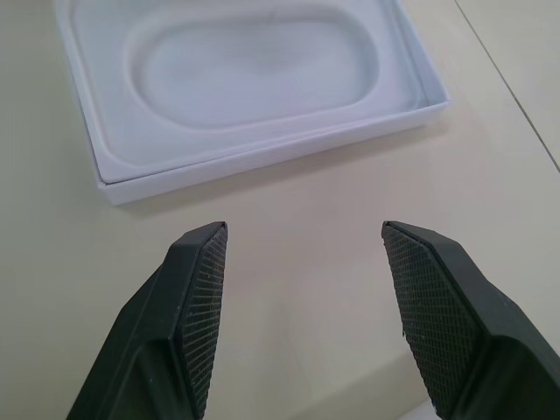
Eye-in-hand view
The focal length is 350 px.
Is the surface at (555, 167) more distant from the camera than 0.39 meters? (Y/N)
N.

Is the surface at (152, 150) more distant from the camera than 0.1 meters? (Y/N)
Y.

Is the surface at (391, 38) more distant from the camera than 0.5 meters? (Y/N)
N.

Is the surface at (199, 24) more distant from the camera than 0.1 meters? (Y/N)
Y.

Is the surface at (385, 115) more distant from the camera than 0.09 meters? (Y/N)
Y.

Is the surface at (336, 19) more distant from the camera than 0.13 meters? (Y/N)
Y.

